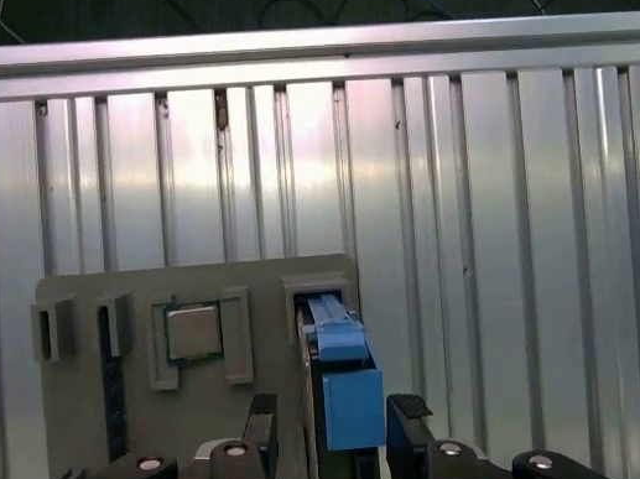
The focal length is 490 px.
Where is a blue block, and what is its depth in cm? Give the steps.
Location: (352, 392)
Endpoints: (351, 371), (356, 448)
Size in pixels = sqrt((356 - 351)^2 + (448 - 371)^2) = 77 px
Actual size ≈ 2.6 cm
Depth = focal length * actual size / size in pixels = 490 * 2.6 / 77 = 16.5 cm
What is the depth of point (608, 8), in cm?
120.2
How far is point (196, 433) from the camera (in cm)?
31.6
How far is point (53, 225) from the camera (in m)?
0.327
